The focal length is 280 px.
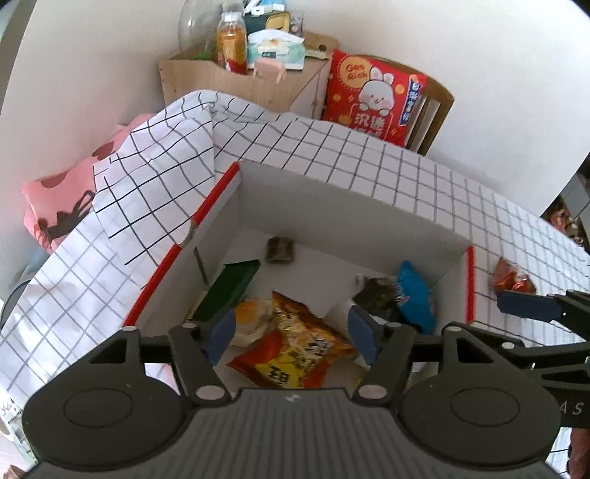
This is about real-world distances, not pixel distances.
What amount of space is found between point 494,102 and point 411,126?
39.8 cm

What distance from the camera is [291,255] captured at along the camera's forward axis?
1.090 feet

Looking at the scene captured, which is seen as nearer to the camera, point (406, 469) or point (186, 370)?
point (406, 469)

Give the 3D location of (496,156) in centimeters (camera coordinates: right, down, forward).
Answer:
(92.2, -40.3, 94.9)

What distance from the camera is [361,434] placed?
4.6 centimetres

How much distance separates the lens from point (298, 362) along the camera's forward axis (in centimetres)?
22.0

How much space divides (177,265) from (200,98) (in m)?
0.392

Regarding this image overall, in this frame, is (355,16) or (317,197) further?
(355,16)

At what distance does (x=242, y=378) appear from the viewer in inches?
10.12

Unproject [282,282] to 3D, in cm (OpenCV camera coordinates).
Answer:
(-1.2, 4.4, 32.8)

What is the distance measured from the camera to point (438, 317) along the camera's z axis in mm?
279

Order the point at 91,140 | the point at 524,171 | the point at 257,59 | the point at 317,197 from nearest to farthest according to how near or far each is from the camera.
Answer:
the point at 317,197
the point at 91,140
the point at 257,59
the point at 524,171

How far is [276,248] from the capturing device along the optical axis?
328mm

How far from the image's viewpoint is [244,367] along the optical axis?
0.791 feet

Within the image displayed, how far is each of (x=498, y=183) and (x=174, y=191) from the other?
4.466ft

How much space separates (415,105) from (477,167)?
45.8 centimetres

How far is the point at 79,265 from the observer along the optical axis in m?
0.285

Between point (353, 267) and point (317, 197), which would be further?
point (353, 267)

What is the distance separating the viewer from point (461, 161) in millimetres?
1048

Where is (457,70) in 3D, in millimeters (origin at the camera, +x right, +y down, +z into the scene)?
(630, -670, 755)

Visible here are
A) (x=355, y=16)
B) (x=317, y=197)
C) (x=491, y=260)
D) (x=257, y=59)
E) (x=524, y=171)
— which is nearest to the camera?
(x=317, y=197)

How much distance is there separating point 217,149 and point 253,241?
0.661 feet

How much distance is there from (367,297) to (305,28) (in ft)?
3.465
